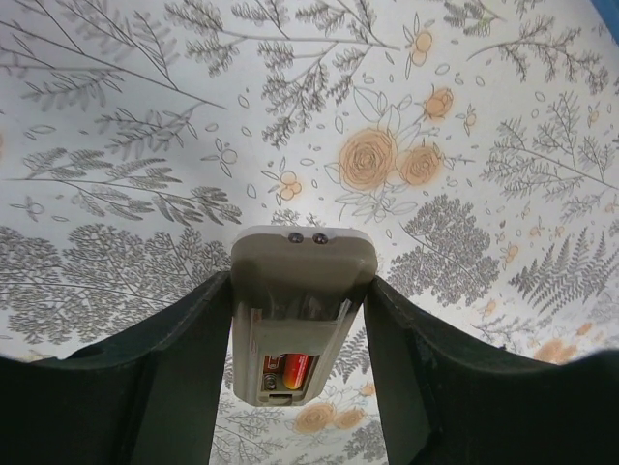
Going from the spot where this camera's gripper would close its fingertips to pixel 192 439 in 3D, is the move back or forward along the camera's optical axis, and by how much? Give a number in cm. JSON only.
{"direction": "back", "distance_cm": 5.4}

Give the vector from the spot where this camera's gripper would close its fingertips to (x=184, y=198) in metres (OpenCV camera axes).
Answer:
(-0.062, -0.038, 0.056)

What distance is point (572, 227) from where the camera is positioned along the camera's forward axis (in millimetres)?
337

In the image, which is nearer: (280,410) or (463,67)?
(463,67)

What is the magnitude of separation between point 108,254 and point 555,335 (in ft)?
1.50

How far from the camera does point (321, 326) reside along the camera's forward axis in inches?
5.87

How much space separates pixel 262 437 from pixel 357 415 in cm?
9.3

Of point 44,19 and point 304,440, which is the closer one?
point 44,19

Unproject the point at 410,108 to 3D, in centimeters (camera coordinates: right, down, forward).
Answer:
(6.5, -7.6, 22.6)

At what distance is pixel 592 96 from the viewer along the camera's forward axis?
0.27 metres

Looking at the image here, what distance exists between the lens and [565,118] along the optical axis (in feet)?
0.89

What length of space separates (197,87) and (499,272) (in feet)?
0.95

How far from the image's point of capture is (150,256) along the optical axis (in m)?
0.21

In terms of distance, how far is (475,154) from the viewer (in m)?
0.26

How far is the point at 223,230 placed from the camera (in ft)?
0.73

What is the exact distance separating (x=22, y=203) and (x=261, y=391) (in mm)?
146

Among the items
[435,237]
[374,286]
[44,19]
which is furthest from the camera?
[435,237]

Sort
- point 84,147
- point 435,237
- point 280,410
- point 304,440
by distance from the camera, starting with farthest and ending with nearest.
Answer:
point 304,440, point 280,410, point 435,237, point 84,147

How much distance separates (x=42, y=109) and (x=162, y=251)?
0.09 metres

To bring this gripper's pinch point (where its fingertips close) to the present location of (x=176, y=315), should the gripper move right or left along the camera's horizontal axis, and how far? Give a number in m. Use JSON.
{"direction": "left", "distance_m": 0.031}

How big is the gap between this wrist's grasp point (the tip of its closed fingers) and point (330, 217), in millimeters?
100

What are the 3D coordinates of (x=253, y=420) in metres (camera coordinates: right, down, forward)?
(-0.040, 0.152, 0.312)

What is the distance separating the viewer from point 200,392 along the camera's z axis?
102mm

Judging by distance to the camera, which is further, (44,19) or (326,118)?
(326,118)

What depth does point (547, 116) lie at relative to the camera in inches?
10.48

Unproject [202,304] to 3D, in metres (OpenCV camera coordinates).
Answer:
(-0.028, 0.019, 0.107)

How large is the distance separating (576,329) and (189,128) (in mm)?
475
